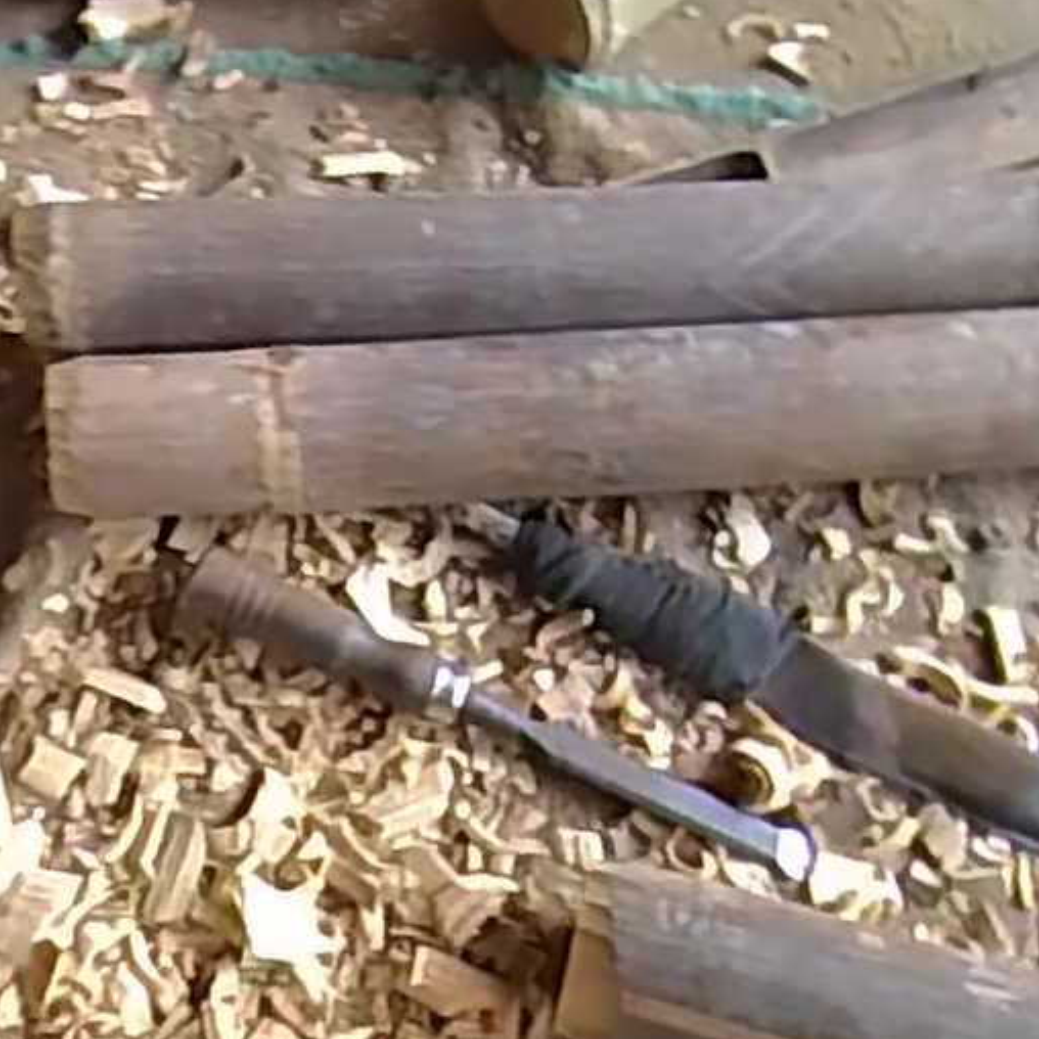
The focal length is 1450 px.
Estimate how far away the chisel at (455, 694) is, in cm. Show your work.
Endpoints: (186, 577), (813, 851)
Physical size ≈ 25.1 cm
Apparent size = √((813 − 186)² + (851 − 577)²) = 684 px
Depth = focal length × physical size / apparent size = 1450 × 25.1 / 684 = 53.2 cm
